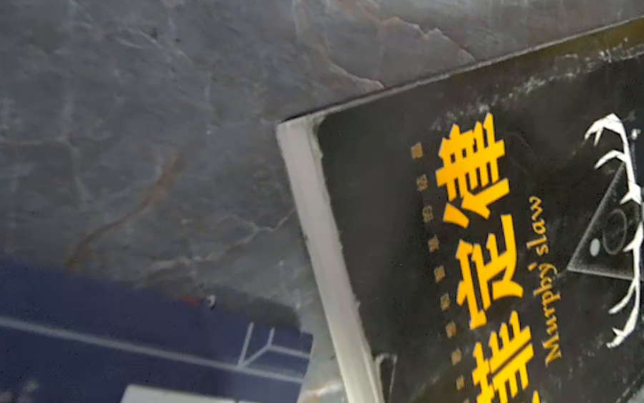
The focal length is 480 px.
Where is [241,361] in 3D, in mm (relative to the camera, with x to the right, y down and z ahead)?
(-17, 34, 119)

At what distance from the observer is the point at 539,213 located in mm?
150

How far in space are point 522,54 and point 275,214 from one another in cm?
8.4

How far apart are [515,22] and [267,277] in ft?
0.39

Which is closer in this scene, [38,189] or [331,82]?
[38,189]

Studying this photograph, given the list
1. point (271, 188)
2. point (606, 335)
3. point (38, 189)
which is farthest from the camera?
point (606, 335)

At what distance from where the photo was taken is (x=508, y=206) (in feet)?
0.47

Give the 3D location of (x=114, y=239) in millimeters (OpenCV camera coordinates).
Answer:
(-42, 7, 113)

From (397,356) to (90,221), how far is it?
7.6cm

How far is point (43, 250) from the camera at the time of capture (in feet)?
0.35

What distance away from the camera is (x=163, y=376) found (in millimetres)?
111

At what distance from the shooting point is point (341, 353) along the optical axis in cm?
13.8

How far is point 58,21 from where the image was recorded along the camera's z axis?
10.5cm

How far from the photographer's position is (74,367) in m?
0.10

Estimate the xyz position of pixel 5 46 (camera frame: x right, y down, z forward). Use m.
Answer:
(-0.058, -0.028, 0.102)

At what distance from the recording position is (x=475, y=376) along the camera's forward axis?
0.471 feet

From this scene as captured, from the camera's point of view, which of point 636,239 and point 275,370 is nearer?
point 275,370

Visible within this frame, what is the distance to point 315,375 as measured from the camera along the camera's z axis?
0.456 ft

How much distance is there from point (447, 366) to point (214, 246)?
0.07m

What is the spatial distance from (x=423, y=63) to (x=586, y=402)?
0.448 feet

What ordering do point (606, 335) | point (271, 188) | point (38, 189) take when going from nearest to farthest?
point (38, 189) < point (271, 188) < point (606, 335)

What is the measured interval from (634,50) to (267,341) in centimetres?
16.0
